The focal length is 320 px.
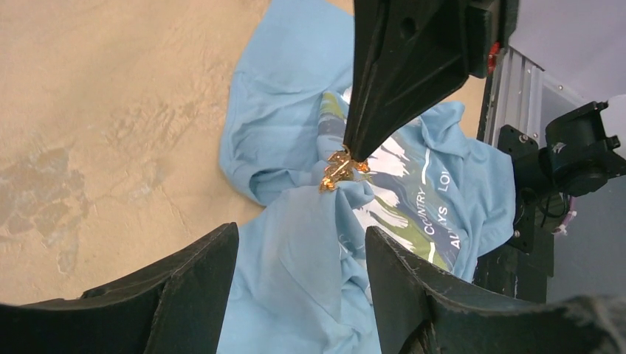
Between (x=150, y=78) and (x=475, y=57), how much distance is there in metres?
0.33

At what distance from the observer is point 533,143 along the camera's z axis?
51.5 centimetres

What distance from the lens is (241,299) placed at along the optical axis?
0.970 ft

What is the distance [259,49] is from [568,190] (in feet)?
1.37

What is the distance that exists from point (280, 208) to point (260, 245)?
42mm

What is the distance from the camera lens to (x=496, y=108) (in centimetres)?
53.3

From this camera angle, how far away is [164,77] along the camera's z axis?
1.161 feet

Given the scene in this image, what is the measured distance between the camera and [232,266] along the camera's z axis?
0.454ft

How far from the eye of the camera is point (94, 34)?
1.130ft

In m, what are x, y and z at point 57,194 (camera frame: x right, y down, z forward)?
(-0.231, 0.014, 0.280)

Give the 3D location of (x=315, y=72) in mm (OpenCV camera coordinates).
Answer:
(-2, -138, 415)

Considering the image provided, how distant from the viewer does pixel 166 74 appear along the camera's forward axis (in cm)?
35.6

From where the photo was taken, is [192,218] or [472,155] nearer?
[192,218]

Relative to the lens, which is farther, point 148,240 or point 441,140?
point 441,140

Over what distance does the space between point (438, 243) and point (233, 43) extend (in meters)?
0.35

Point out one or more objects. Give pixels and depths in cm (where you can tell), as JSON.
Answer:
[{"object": "shirt", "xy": [310, 280]}, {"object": "small gold brooch", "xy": [339, 169], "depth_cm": 19.2}]

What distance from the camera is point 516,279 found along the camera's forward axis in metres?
0.41

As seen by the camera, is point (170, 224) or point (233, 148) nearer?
point (170, 224)
